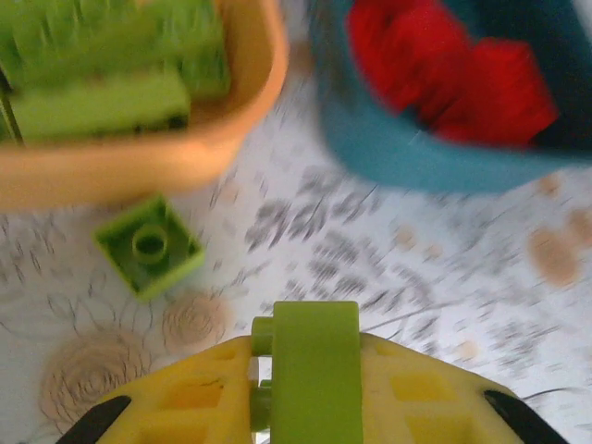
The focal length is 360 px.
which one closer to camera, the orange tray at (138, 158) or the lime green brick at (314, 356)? lime green brick
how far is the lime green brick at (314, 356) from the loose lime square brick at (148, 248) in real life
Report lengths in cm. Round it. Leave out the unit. 10
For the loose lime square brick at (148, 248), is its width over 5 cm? No
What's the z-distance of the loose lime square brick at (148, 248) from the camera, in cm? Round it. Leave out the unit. 15
